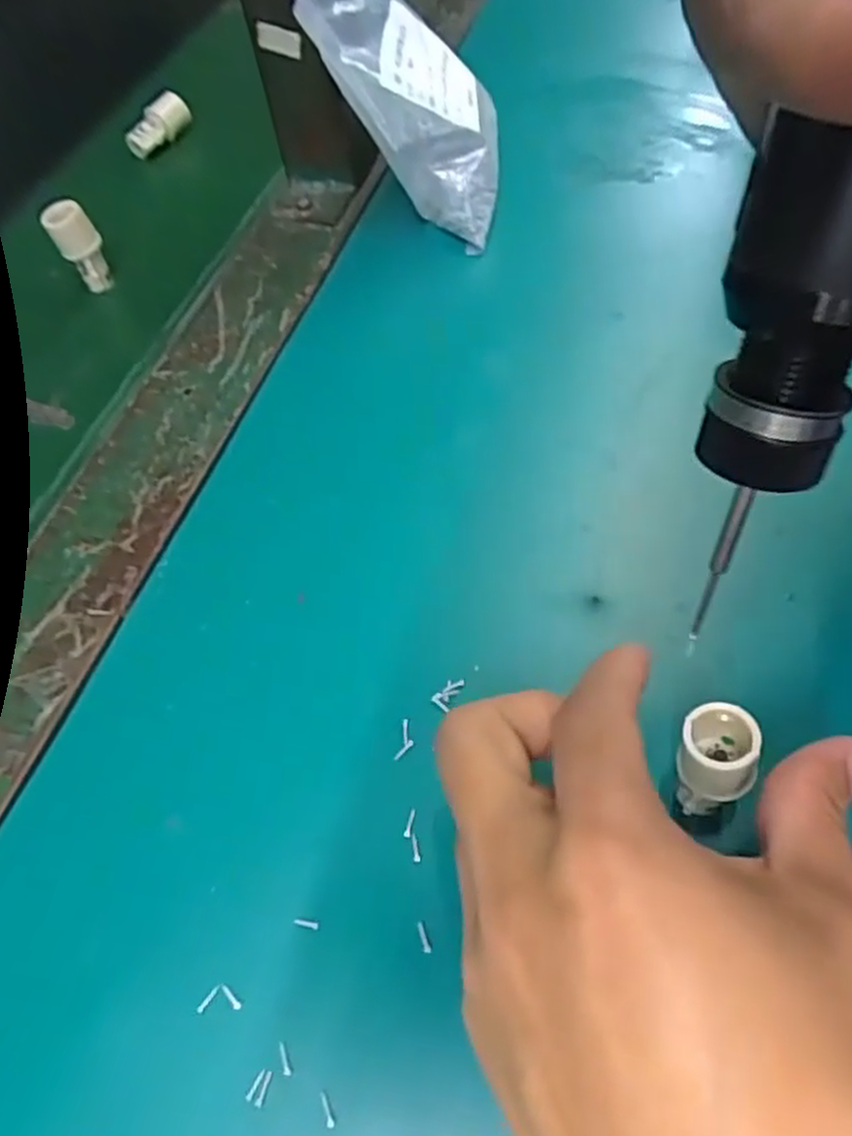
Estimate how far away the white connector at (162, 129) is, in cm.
47.1
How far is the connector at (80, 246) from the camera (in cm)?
38.6
